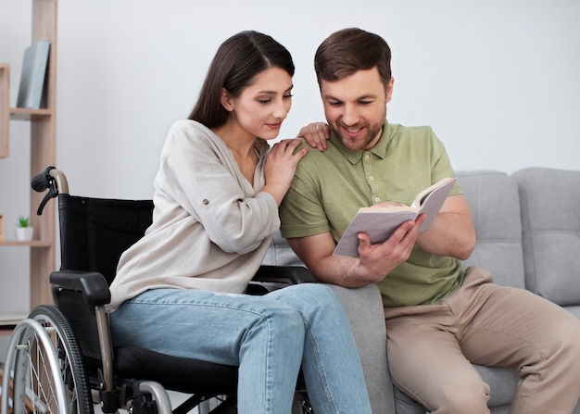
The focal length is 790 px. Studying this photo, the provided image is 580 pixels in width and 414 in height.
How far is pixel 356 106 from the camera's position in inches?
80.6

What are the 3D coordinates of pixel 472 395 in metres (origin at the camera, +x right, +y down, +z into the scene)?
(0.41, 0.42, 1.78)

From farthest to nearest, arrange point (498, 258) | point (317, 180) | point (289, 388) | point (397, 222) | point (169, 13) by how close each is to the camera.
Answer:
1. point (169, 13)
2. point (498, 258)
3. point (317, 180)
4. point (397, 222)
5. point (289, 388)

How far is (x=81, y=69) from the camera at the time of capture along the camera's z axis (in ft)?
10.6

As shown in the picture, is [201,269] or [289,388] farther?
[201,269]

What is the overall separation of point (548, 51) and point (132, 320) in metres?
2.92

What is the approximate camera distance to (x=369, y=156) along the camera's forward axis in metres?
2.14

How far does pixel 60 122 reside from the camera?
10.5 ft

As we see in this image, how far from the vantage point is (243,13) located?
3441mm

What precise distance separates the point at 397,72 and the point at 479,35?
48 centimetres

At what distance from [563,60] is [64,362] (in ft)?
9.96

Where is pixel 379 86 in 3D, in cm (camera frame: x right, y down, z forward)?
(23, -31, 206)

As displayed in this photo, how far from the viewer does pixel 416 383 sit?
1.85 m

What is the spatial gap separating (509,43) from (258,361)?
112 inches

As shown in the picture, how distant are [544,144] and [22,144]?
2.43 metres

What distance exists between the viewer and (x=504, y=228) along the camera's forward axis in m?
2.83

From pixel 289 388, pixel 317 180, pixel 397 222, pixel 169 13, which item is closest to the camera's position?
pixel 289 388

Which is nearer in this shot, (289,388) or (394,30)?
(289,388)

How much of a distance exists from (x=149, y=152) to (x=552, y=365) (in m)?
1.96

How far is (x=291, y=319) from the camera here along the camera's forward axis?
60.4 inches

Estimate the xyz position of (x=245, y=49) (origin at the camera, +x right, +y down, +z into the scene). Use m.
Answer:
(-0.11, -0.37, 1.89)

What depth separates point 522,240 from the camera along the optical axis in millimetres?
2895

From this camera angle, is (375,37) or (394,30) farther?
(394,30)
